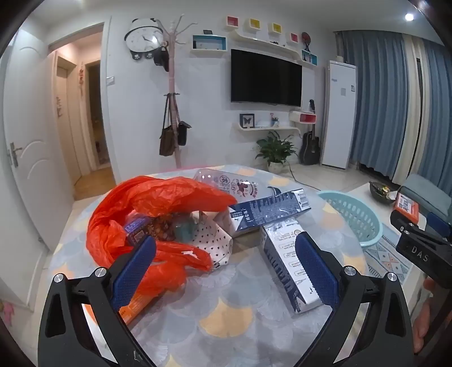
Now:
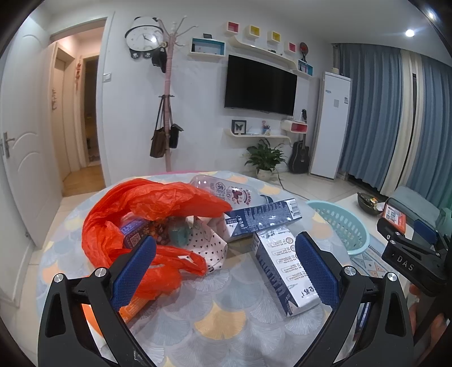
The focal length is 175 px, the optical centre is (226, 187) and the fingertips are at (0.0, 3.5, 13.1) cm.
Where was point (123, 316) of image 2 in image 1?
[126, 314]
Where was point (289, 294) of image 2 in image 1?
[297, 289]
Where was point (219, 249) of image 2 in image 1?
[224, 244]
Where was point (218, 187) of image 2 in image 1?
[222, 180]
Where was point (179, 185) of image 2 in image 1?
[179, 180]
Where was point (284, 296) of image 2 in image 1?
[292, 292]
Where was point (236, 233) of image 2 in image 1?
[242, 226]
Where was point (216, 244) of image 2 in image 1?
[221, 238]
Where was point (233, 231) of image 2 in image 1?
[238, 224]
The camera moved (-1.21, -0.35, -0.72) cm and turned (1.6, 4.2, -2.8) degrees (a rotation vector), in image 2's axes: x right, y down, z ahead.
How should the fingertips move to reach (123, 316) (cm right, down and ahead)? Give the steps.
In image 1: (126, 314)
Lens distortion: too large to triangulate
Depth ≈ 12.3 cm
Right of the camera ≈ -11.0 cm
Down from the camera ≈ 13.9 cm
Offset = (right, down, depth) - fingertips = (-11.0, 13.9, 12.3) - (0.0, 3.5, 13.1) = (-11.0, 10.4, -0.8) cm
Between the fingers? no
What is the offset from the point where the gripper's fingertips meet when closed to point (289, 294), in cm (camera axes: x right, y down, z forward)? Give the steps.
In image 1: (297, 289)
Lens distortion: large, but it has little effect on this depth
Without the rotation = (297, 289) rotated by (-1.6, -4.2, 2.8) degrees = (278, 296)
Parallax in x = 278 - 289 = -11 px
Pixels from centre = 278 - 226 = 52 px
Depth = (focal length · move right - pixels from centre · move ahead) / parallax = (175 · (-1.21) - 52 · (-0.72)) / (-11) = (-211.75 - (-37.44)) / (-11) = -174.31 / (-11) = 15.8 cm
Right of the camera ≈ 7.1 cm
Down from the camera ≈ 11.9 cm
Offset = (right, down, depth) - fingertips = (7.1, 11.9, 15.8) - (0.0, 3.5, 13.1) = (7.1, 8.4, 2.7) cm
Between the fingers? no
